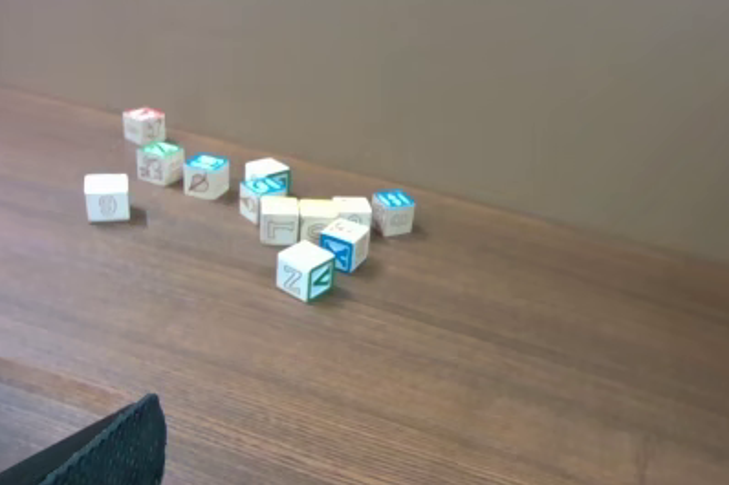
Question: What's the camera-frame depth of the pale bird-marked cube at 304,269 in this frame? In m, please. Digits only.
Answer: 0.419

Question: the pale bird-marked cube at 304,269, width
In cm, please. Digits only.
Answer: 4.0

